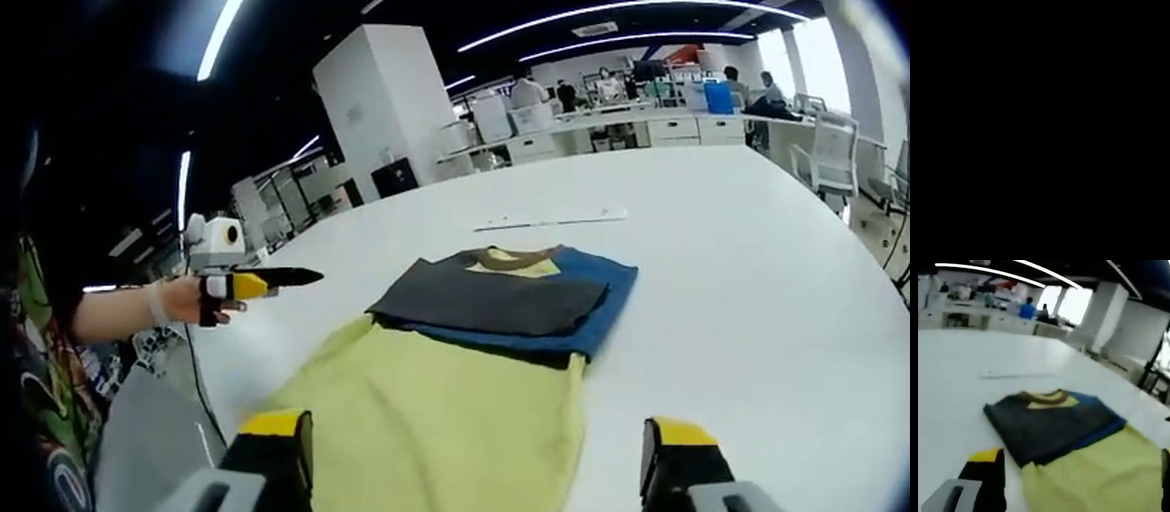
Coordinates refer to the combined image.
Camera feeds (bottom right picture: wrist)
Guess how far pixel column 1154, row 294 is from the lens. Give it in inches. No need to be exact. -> 112 inches
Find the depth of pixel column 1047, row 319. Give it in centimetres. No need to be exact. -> 264 centimetres
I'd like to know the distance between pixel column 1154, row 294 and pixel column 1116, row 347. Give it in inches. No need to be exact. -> 87 inches
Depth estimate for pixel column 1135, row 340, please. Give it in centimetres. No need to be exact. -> 380 centimetres
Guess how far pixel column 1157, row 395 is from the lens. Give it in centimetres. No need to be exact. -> 188 centimetres
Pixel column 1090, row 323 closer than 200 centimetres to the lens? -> No
